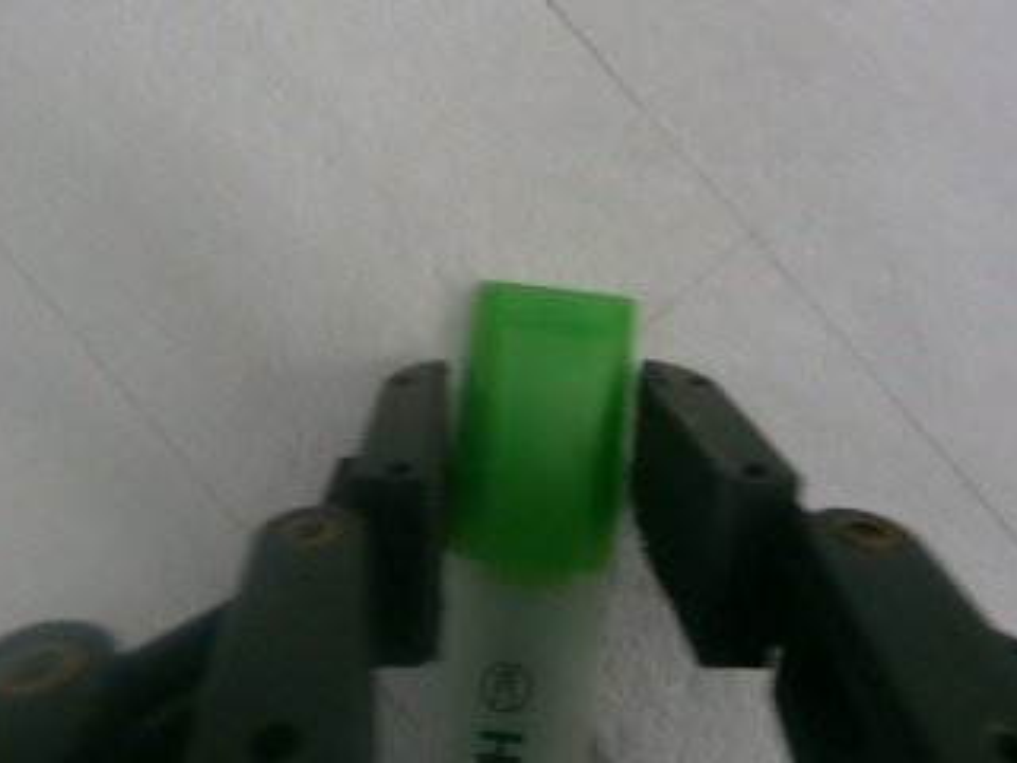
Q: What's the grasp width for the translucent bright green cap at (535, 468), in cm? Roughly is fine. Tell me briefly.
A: The real-world width of the translucent bright green cap at (535, 468) is close to 2 cm.
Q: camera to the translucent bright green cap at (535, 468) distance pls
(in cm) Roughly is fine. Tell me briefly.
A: The translucent bright green cap at (535, 468) sits 8 cm from the camera.
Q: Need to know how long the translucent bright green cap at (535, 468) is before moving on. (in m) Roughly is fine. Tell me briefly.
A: The physical length of the translucent bright green cap at (535, 468) comes to roughly 0.04 m.
